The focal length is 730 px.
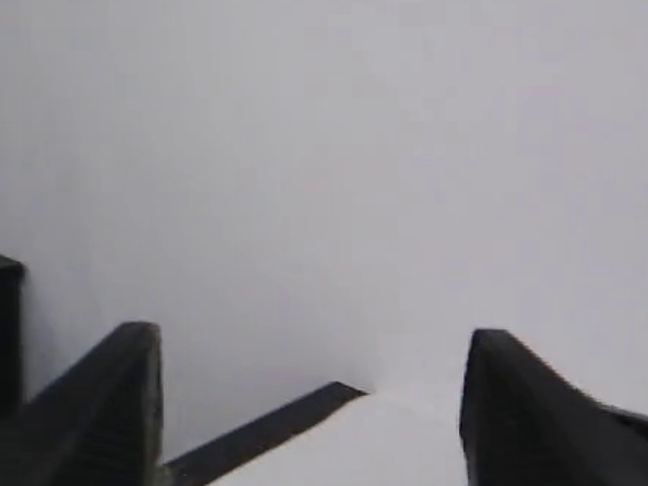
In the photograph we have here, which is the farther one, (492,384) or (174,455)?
(174,455)

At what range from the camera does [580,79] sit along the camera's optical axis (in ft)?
2.311

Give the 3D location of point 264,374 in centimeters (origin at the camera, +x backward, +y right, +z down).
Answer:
(-105.0, -8.4, 18.5)

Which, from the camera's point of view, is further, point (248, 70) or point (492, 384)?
point (248, 70)

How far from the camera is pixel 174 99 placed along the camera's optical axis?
1.046 meters

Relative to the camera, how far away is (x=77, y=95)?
1181mm

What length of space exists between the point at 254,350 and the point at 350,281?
0.695 ft

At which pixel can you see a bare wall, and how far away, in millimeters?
(350, 83), 860 millimeters

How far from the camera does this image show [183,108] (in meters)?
1.038

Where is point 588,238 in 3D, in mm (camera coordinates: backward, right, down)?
(-735, 262, -5)

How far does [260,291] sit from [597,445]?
94.6cm

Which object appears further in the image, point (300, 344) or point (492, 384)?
point (300, 344)

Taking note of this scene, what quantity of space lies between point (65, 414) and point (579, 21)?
0.705m

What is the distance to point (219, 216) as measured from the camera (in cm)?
104.1

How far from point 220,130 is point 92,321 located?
1.585 ft

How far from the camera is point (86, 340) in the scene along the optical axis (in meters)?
1.308

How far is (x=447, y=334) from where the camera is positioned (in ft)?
2.811

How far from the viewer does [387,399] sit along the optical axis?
918 millimetres
